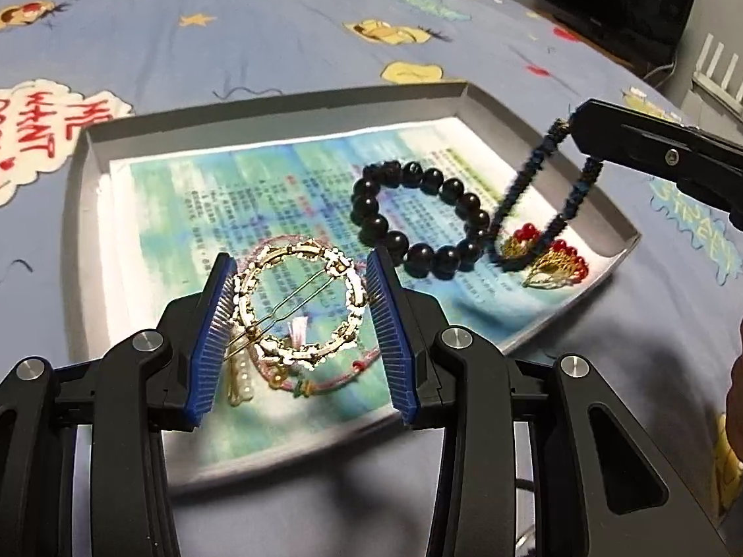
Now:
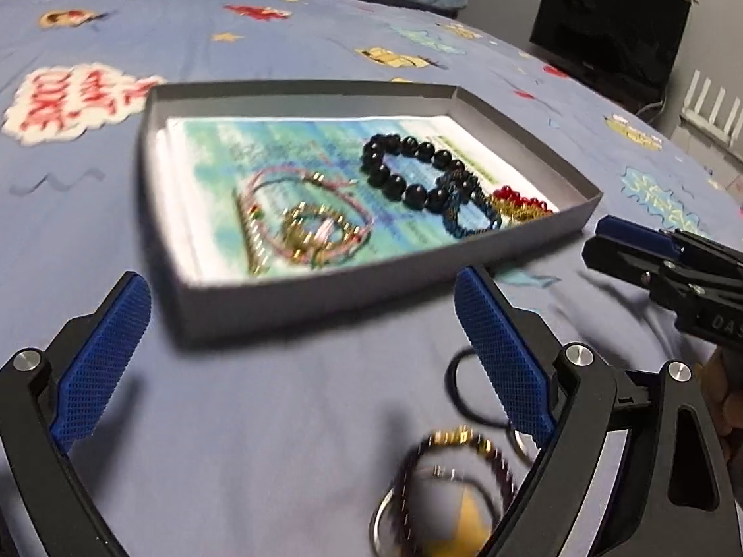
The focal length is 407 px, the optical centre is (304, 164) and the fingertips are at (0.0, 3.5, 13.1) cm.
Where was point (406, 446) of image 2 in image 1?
out of view
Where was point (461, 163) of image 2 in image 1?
[475, 197]
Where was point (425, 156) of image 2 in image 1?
[431, 186]
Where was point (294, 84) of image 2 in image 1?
[266, 103]
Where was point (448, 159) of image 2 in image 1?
[460, 191]
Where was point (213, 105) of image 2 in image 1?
[166, 138]
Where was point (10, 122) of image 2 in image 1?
out of view
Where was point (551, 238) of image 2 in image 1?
[581, 297]
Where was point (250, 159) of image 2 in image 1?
[210, 215]
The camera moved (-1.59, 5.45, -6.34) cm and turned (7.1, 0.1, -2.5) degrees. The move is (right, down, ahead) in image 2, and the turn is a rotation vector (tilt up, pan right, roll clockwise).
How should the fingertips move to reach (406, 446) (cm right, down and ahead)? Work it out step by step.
Same point in image 1: out of view, so can't triangulate
Depth by eye ≈ 11.8 cm
Right of the camera ≈ 3.7 cm
Down from the camera ≈ 10.2 cm
Offset = (right, down, depth) - fingertips = (3.7, 10.2, 11.8) - (0.0, 3.5, 13.1) = (3.7, 6.7, -1.3) cm
Between the fingers? no
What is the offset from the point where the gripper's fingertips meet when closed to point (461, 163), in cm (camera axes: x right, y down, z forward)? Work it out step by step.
Same point in image 1: (475, 197)
Lens distortion: small
With the camera's turn undone = (475, 197) rotated by (-7.1, -0.1, 2.5) degrees = (475, 256)
Shift in y = 256 - 163 = 93 px
Pixels from centre = 256 - 164 = 92 px
Depth = (focal length * move down - pixels from centre * move ahead) / shift = (407 * 5.45 - 92 * (-6.34)) / 93 = (2218.15 - (-583.28)) / 93 = 2801.43 / 93 = 30.1 cm
Right of the camera ≈ 12.2 cm
Down from the camera ≈ 0.0 cm
Offset = (right, down, depth) - fingertips = (12.2, 0.0, 30.1) - (0.0, 3.5, 13.1) = (12.2, -3.5, 17.0) cm
Between the fingers? no
